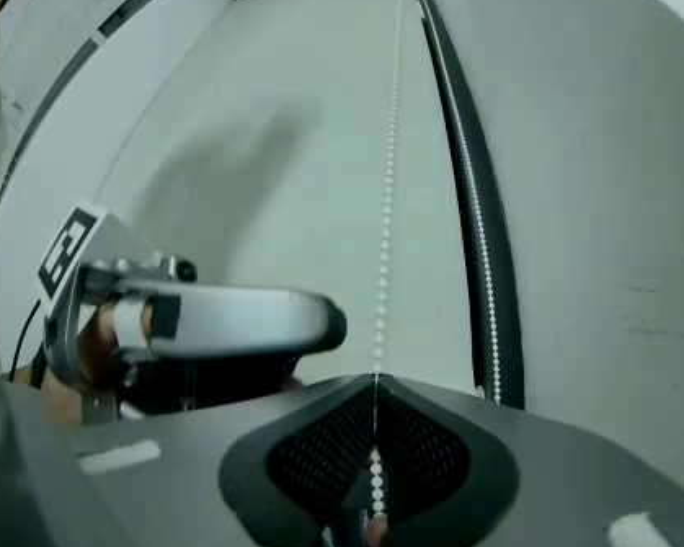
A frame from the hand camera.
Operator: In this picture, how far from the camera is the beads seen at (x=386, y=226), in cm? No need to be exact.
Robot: 28 cm, roughly.
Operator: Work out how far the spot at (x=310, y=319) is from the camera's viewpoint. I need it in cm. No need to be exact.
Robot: It's about 10 cm away.
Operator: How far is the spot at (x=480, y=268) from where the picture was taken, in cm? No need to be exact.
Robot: It's about 22 cm away.
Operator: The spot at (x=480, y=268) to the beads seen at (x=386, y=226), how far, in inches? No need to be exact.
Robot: The distance is about 5 in.
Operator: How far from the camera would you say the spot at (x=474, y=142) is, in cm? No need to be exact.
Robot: The camera is 25 cm from the spot at (x=474, y=142).
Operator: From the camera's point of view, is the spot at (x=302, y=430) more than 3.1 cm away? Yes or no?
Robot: Yes.
